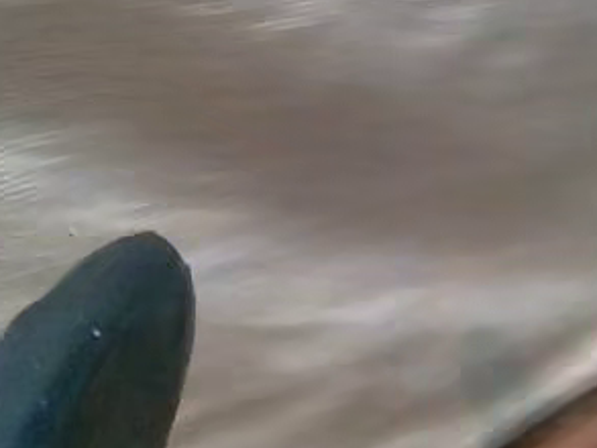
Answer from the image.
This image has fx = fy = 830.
<question>Could you estimate how far the spot at (298,225) is from the camera in millimeters?</question>
<answer>230 mm</answer>
<question>Could you estimate how far the spot at (384,176) is from the camera in millimeters?</question>
<answer>237 mm</answer>
<question>Could you estimate how far the spot at (259,418) is from the camera in millimeters?</question>
<answer>253 mm</answer>
<question>Could you estimate how far the spot at (571,11) is from the camera in millimeters?</question>
<answer>241 mm</answer>
<question>Could you estimate how far the spot at (361,31) is from the camera in millimeters?</question>
<answer>210 mm</answer>
<question>Could you estimate how far the spot at (180,308) is from the camera in millimeters?</question>
<answer>99 mm</answer>
<question>What is the Euclidean distance between the spot at (259,418) and the spot at (467,284) in millimeters?</question>
<answer>82 mm</answer>
